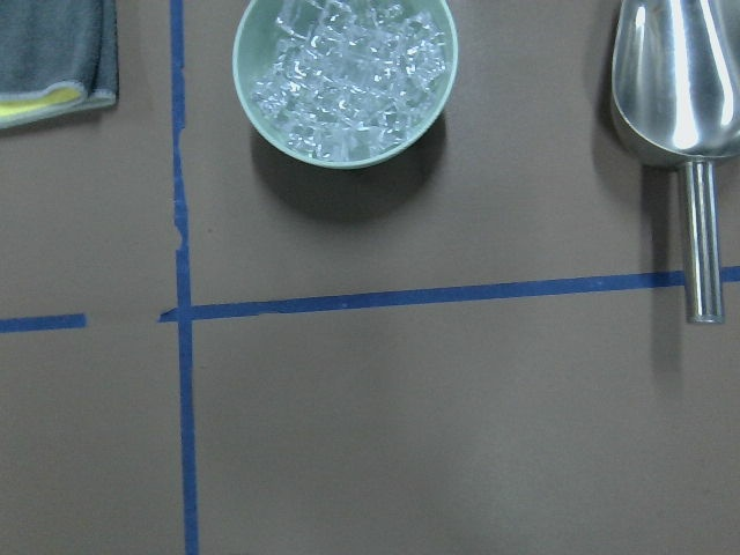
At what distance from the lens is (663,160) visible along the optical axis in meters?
0.321

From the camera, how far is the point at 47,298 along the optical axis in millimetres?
380

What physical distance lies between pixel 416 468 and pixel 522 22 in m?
0.311

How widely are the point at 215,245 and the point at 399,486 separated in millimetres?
206

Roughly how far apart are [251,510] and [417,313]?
17.5 centimetres

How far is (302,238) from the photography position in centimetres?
36.9

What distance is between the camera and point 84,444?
1.223 ft

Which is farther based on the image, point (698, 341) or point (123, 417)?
point (123, 417)

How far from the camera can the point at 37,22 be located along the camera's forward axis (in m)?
0.378

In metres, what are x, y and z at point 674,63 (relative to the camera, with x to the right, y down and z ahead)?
(0.191, -0.134, 0.334)

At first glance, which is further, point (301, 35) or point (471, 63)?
point (471, 63)

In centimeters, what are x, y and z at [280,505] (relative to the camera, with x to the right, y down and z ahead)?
(-6.1, 15.6, 36.0)

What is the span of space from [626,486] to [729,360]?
0.105 m

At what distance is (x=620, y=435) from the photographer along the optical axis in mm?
346

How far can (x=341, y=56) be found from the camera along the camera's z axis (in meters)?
0.342

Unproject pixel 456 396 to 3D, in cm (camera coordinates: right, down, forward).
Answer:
(5.7, 8.0, 35.5)

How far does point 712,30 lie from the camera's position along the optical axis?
0.332 metres

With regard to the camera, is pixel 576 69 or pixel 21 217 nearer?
pixel 576 69

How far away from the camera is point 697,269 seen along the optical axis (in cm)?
30.0

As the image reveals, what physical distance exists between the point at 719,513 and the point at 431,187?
28.0cm

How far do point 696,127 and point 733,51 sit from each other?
54mm
